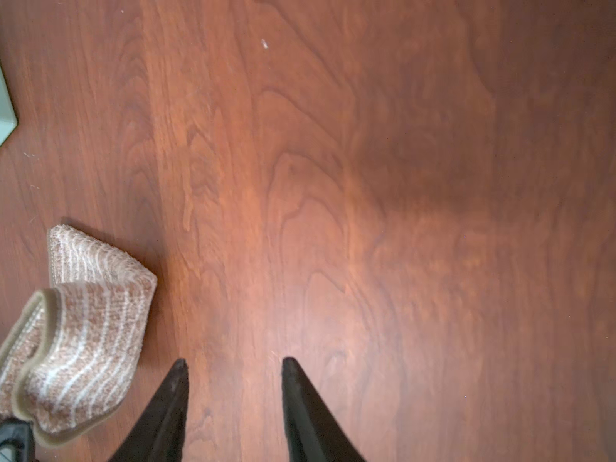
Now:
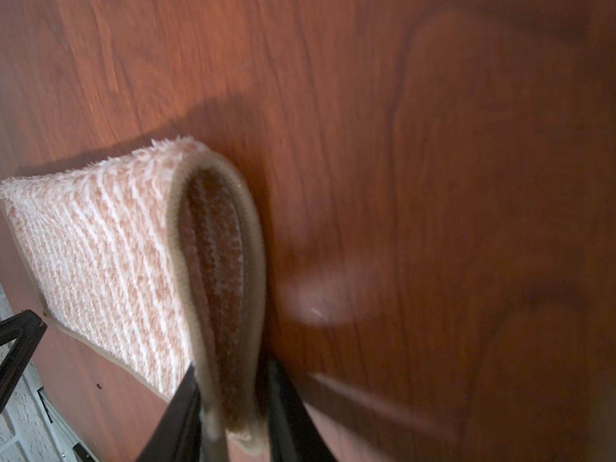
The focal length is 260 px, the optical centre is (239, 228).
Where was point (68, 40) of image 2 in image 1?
[159, 191]
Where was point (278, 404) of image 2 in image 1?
on the gripper
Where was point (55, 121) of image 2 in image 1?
[128, 219]
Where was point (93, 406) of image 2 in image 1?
hidden
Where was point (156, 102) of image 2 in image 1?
[212, 246]
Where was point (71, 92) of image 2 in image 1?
[151, 213]
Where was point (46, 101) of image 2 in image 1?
[124, 206]
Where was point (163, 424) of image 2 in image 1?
on the gripper
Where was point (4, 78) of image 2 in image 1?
[82, 171]
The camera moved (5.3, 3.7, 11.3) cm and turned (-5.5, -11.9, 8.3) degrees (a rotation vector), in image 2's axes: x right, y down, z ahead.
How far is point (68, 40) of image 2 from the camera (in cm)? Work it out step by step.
In image 1: (159, 191)
Lens distortion: small, but non-square pixels can throw off triangulation
Estimated depth ~ 12.1 cm
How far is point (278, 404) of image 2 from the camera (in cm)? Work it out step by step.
In image 1: it moves with the camera, so can't triangulate
Estimated depth ~ 7.3 cm
